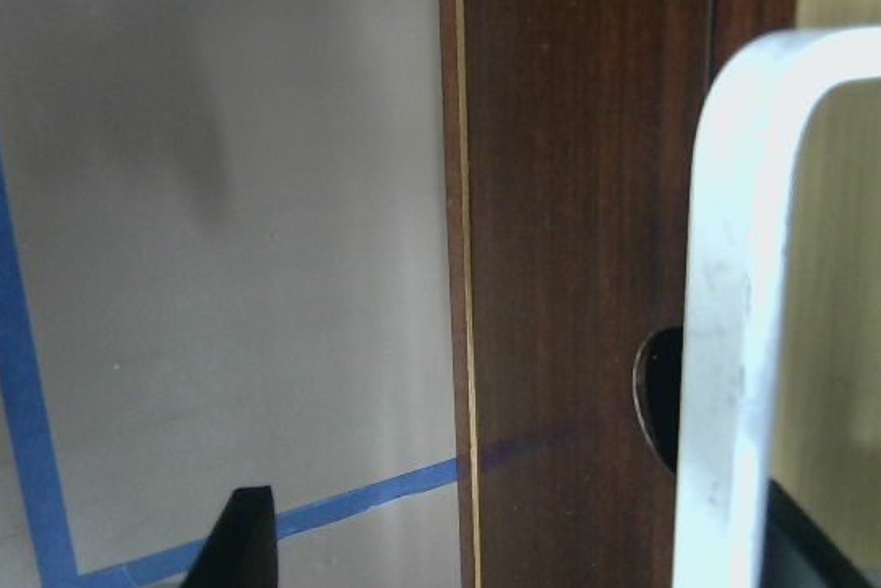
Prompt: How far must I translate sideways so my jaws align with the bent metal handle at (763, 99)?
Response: Right by 37 mm

